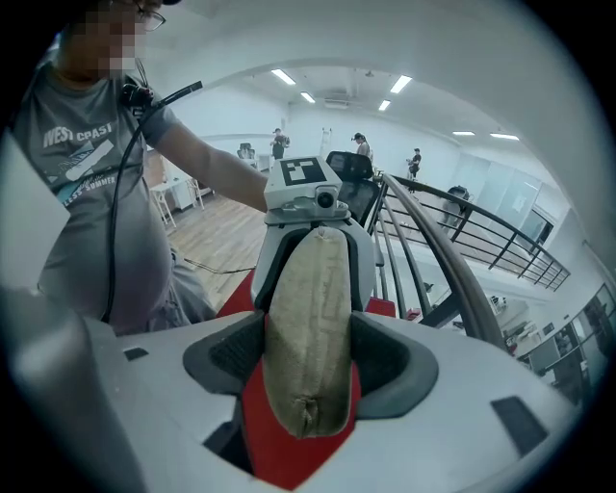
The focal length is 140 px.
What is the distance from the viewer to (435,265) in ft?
5.914

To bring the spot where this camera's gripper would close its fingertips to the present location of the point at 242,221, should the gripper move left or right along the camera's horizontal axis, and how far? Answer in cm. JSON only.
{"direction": "left", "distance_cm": 123.6}

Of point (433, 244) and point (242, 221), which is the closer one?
point (433, 244)

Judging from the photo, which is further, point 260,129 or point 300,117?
point 300,117

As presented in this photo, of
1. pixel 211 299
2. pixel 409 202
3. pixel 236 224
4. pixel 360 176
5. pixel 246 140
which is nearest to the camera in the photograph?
pixel 409 202

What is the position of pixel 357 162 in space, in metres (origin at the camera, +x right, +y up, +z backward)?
(0.408, 0.650, -1.040)

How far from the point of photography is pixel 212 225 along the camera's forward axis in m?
2.490

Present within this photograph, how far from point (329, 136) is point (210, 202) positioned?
6327 mm

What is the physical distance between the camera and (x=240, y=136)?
4.029 m

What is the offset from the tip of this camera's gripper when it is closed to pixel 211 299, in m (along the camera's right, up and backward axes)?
(-1.048, -0.574, -1.275)

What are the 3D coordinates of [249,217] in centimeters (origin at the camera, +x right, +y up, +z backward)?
(-115.1, 53.3, -280.8)

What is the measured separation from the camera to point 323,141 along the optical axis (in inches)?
252.60

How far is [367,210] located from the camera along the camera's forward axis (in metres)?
1.204

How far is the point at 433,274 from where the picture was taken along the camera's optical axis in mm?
1824

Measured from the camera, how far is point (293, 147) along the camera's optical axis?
6.873 meters

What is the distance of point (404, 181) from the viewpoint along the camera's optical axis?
1.599 m

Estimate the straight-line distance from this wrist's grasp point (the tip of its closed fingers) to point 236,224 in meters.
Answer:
2.806

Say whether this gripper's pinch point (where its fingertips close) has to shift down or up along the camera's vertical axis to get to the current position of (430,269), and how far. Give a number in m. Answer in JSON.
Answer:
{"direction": "down", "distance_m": 0.349}

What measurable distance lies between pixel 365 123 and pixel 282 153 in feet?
13.752

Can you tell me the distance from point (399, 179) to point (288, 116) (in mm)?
7570

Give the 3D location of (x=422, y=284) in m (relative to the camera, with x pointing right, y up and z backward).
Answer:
(0.601, -0.214, -0.625)

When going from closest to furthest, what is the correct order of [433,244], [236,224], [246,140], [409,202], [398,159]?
1. [433,244]
2. [409,202]
3. [236,224]
4. [246,140]
5. [398,159]

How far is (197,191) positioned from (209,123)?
2.011 metres

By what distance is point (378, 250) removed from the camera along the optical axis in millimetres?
1083

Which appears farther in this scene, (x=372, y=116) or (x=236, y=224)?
(x=372, y=116)

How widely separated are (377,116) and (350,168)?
7127 millimetres

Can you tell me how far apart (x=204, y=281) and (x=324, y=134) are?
25.756ft
